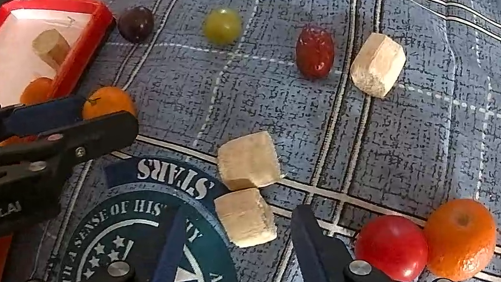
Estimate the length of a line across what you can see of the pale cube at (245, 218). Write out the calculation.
Actual span ≈ 2.6 cm
Opposite edges: (239, 190), (252, 246)
Apparent span = √((252 − 239)² + (246 − 190)²) = 57 px
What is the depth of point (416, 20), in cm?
14.9
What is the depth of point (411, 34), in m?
0.146
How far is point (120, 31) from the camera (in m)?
0.209
